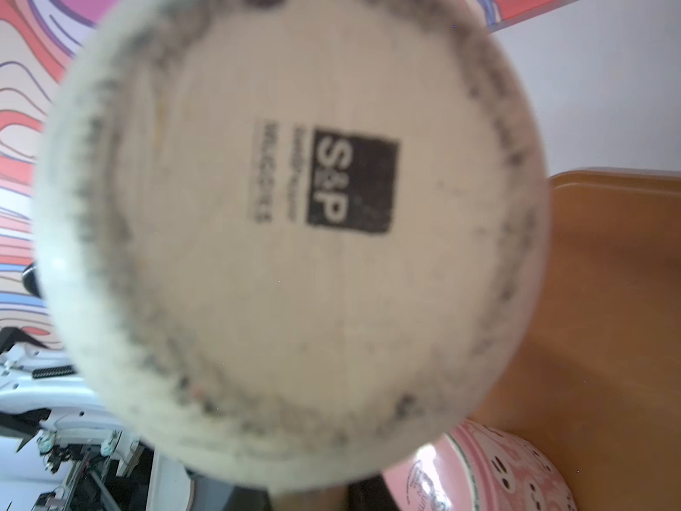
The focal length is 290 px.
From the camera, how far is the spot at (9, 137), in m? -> 0.446 meters
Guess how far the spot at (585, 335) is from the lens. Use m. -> 0.263 meters
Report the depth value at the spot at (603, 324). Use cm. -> 25.8 centimeters
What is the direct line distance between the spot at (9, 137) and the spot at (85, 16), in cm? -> 24.6 centimeters
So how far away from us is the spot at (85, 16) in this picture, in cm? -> 45.2 centimeters
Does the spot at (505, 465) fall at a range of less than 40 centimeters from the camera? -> yes
